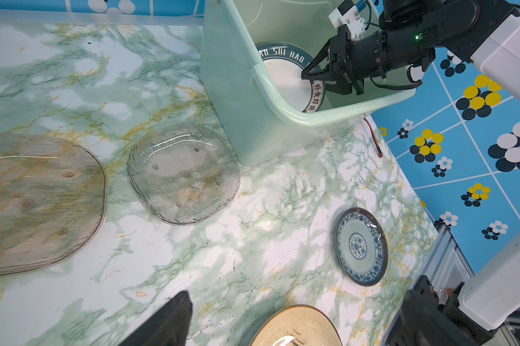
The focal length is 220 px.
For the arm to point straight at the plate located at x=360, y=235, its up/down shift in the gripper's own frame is 23.8 cm down.
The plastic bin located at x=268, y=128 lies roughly 21.7 cm from the fingertips.
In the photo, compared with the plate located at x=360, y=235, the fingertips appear lower.
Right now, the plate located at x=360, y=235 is 43.1 cm from the gripper tips.
